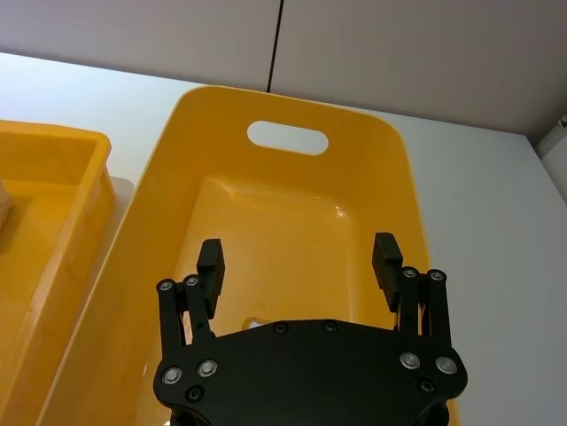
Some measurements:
Question: How much distance separates the camera from the point at <120, 98>? (in centimeters) Round it.
Answer: 45 centimetres

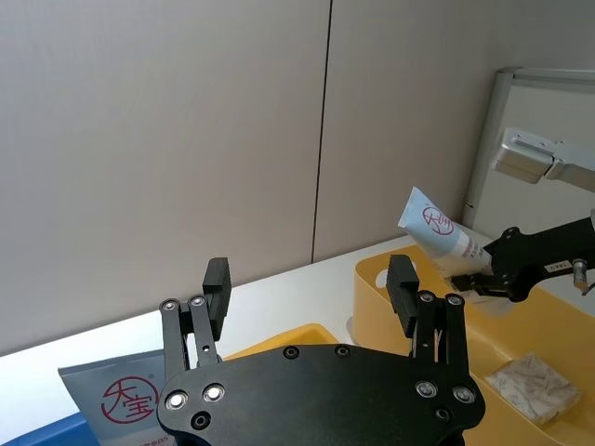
Question: How much distance separates the camera from the point at <201, 223>? (in centimeters) Round it.
Answer: 55 centimetres

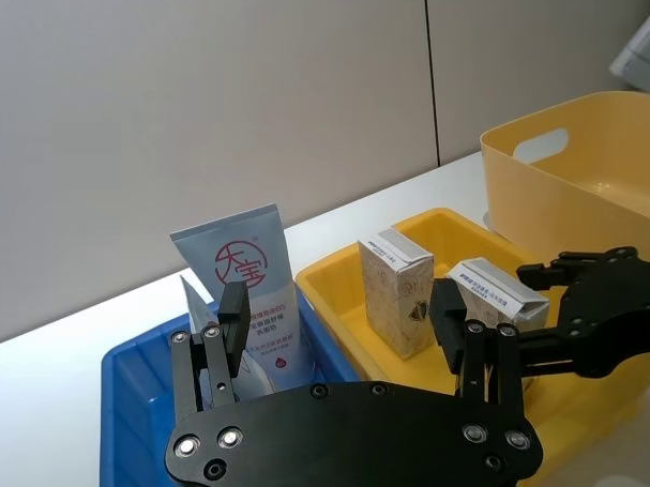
Question: How much distance separates the camera from the point at <437, 436>? (in centimeters) Round it.
Answer: 11 centimetres

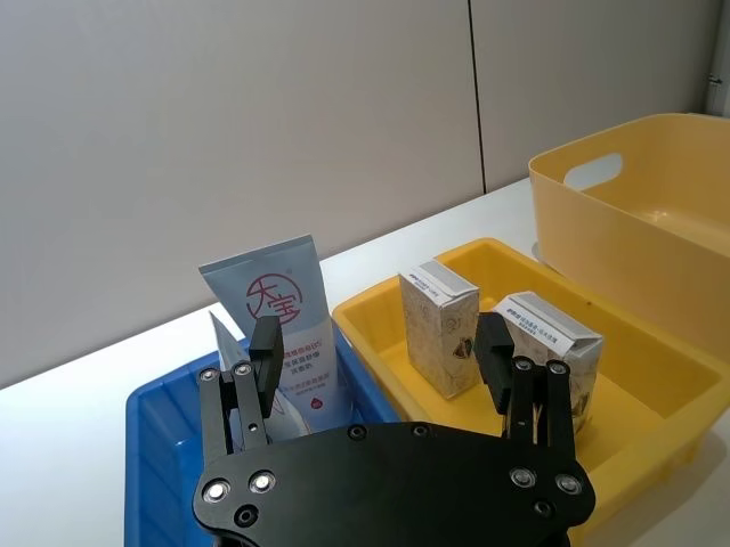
Question: How much distance separates the camera from the point at <191, 316>? (in centimeters) Round it.
Answer: 57 centimetres

